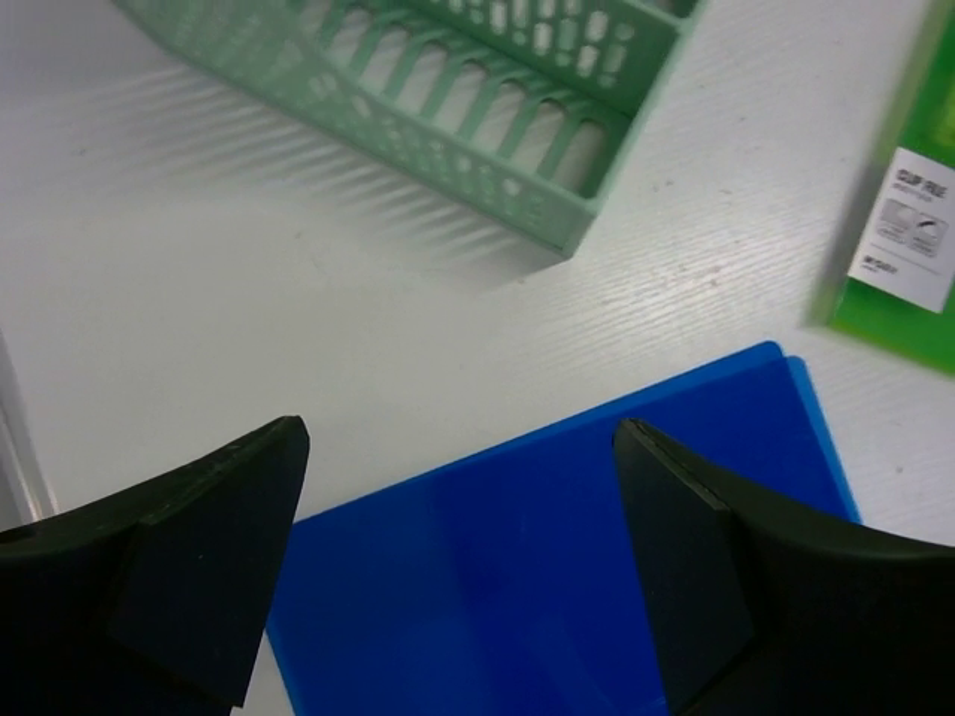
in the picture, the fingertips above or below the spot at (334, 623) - above
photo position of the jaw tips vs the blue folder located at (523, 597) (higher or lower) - higher
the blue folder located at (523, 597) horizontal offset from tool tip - right by 3 cm
